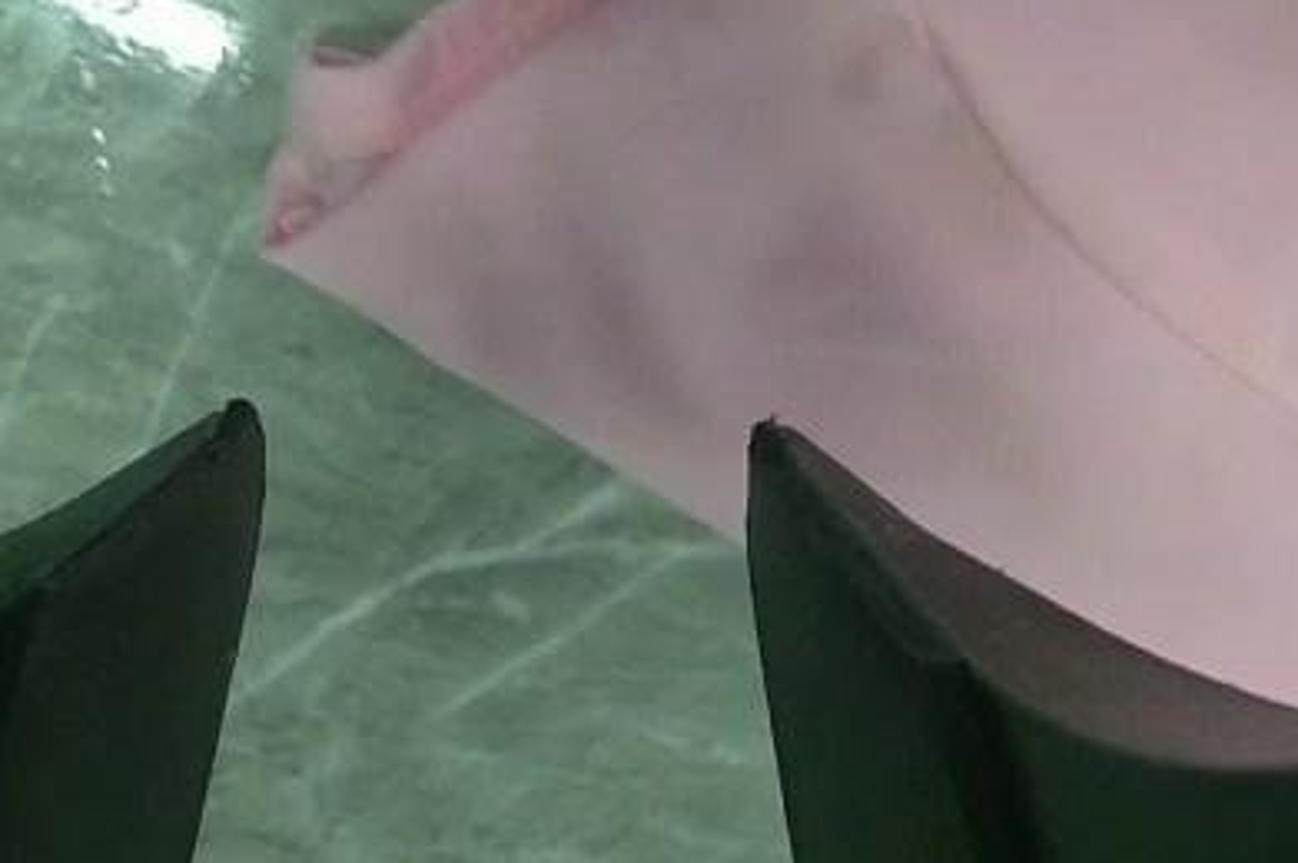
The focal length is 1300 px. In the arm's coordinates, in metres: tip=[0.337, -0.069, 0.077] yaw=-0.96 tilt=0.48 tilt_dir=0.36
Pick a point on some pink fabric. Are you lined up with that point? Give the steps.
Pink fabric: pixel (1063, 71)
Where the gripper would land: (468, 233)
Offset right in the picture ≈ 0.095 m
Offset up in the picture ≈ 0.026 m
Picture right, in the arm's axes = (cos(yaw), sin(yaw)) = (cos(-0.96), sin(-0.96)) = (0.574, -0.819)
Picture up, in the arm's axes = (-sin(yaw), cos(yaw)) = (0.819, 0.574)
Move = offset right × picture right + offset up × picture up = 0.095 × (0.574, -0.819) + 0.026 × (0.819, 0.574) = (0.076, -0.063) m
New position = tip + move = (0.337, -0.069) + (0.076, -0.063) = (0.413, -0.132) m
Length of the move = √(0.076² + (-0.063)²) = 0.099 m
Lined up (within 0.02 m)? 0.099 ≥ 0.02, so no
